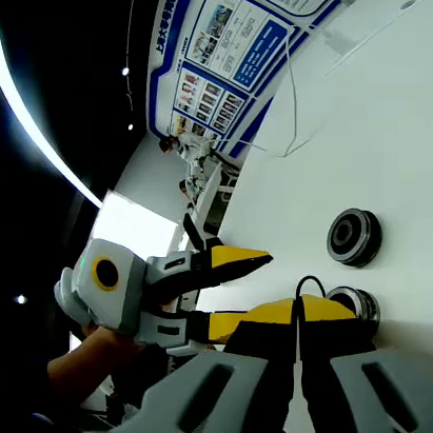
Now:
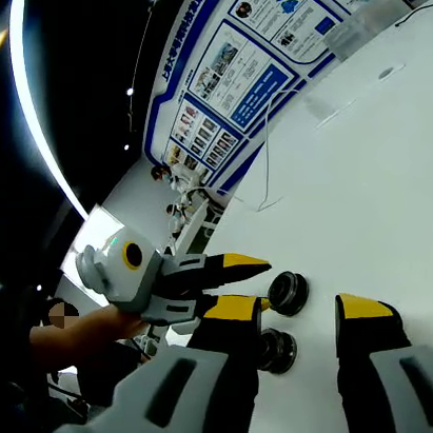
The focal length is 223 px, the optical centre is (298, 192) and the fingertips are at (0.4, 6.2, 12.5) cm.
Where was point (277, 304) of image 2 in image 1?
[346, 254]
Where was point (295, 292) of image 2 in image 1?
[369, 234]
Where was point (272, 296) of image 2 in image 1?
[337, 243]
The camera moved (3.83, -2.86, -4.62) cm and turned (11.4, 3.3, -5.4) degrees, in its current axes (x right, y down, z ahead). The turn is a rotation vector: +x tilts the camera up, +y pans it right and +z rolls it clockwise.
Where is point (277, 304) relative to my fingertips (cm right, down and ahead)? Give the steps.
In image 1: (346, 254)
Lens distortion: too large to triangulate
Estimated depth ≈ 18.4 cm
Right of the camera ≈ -1.9 cm
Down from the camera ≈ 10.3 cm
From the fingertips = (right, down, depth) - fingertips = (-1.9, 10.3, 18.4) - (0.4, 6.2, 12.5) = (-2.3, 4.1, 5.9) cm
Would the fingertips close on that exact spot? no
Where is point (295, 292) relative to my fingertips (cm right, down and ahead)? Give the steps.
In image 1: (369, 234)
Lens distortion: small
With the camera's turn undone = (369, 234) rotated by (-11.4, -3.3, 5.4) degrees = (352, 288)
Disparity in x = 352 - 295 = 57 px
Pixels from centre = 352 - 298 = 54 px
Depth = (focal length × move right - pixels from centre × move ahead) / disparity = (223 × 3.83 - 54 × (-4.62)) / 57 = (854.09 - (-249.48)) / 57 = 1103.57 / 57 = 19.4 cm
Right of the camera ≈ -0.3 cm
Down from the camera ≈ 9.3 cm
From the fingertips = (right, down, depth) - fingertips = (-0.3, 9.3, 19.4) - (0.4, 6.2, 12.5) = (-0.7, 3.1, 6.9) cm
Would the fingertips close on that exact spot? no
